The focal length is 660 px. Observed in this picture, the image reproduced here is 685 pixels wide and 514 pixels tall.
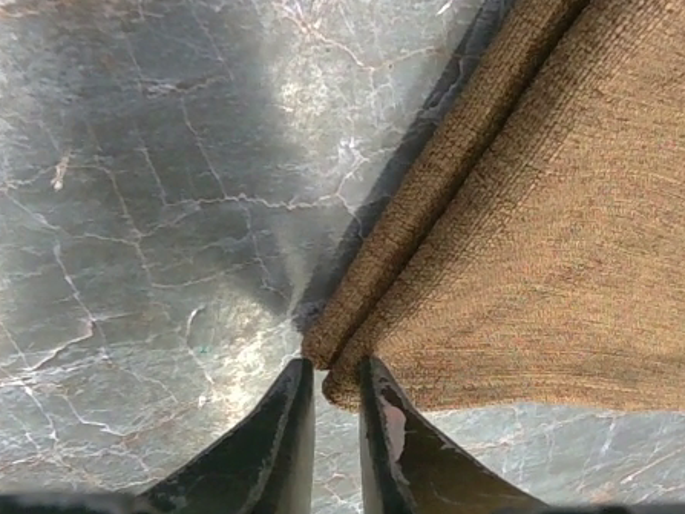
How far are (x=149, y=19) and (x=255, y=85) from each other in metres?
0.02

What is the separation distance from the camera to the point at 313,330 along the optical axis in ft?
0.51

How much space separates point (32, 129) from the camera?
107mm

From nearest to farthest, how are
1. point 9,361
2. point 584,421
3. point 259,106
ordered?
point 259,106 < point 9,361 < point 584,421

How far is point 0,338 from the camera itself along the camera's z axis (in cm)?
13.3

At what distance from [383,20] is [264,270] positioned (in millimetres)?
56

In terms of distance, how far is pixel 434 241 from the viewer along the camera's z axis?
0.465 feet

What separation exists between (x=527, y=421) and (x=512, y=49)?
0.14 metres

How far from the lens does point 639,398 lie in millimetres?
221

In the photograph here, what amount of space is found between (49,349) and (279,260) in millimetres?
52

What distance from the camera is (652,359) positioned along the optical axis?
0.675 feet

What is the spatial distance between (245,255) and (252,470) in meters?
0.06

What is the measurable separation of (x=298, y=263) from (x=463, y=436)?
0.341 feet

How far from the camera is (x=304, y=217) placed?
0.444 ft

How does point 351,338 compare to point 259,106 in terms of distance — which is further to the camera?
point 351,338

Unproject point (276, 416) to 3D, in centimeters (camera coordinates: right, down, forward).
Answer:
(-1.0, 2.5, 10.4)

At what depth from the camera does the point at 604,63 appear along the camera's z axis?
0.12m

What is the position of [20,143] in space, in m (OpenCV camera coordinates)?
(-0.052, -0.018, 0.108)

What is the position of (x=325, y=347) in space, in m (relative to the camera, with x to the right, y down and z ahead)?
(-0.004, 0.022, 0.157)

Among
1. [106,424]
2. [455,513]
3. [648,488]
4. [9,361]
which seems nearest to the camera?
[455,513]

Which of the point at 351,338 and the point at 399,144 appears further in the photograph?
the point at 351,338

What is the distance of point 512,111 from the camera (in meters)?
0.13

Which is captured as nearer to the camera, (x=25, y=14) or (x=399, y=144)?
(x=25, y=14)
